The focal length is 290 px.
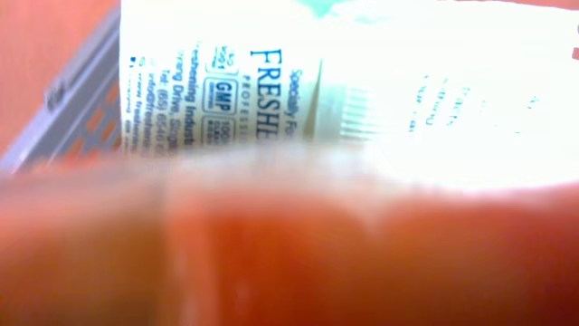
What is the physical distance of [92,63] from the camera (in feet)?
1.005

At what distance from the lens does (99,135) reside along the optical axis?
31.9 centimetres

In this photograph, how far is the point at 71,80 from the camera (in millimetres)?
289

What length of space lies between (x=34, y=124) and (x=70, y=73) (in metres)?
0.061

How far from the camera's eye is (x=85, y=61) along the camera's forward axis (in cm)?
30.2

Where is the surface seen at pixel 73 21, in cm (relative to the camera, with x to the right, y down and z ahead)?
(-27.7, -18.3, 37.2)

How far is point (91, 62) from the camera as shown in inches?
12.07

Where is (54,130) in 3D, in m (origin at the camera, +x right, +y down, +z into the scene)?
(-0.222, -0.031, 0.274)

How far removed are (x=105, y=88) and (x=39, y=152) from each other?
0.306 feet

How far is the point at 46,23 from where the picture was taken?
0.367 metres

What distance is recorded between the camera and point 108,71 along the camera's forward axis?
0.319m

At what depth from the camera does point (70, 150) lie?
0.290m

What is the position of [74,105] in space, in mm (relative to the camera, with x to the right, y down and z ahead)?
(-215, -58, 290)

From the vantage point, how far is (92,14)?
377 millimetres

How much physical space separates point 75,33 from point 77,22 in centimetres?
1.6

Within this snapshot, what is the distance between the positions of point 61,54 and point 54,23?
0.152 feet
